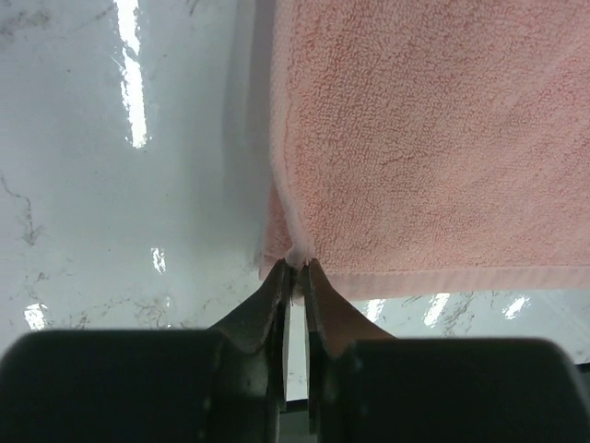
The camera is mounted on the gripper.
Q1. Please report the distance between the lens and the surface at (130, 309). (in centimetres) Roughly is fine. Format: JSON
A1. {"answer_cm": 16}

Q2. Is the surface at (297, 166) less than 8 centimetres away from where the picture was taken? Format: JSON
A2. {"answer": false}

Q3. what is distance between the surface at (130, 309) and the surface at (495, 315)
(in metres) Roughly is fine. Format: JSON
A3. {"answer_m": 0.22}

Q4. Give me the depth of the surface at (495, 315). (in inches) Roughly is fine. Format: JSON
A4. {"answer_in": 9}

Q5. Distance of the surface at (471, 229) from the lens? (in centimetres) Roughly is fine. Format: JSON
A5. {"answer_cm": 17}

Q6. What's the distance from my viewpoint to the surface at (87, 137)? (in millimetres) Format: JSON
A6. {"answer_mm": 118}

